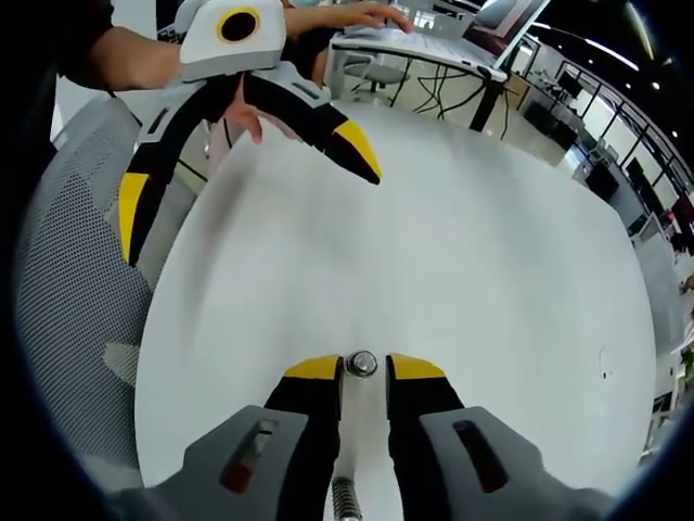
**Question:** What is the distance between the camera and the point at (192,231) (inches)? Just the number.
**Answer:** 7.7

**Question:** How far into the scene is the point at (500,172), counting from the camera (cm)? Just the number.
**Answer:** 31.9

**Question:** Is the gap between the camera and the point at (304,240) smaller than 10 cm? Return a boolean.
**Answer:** False

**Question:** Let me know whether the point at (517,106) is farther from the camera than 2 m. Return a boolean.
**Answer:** True

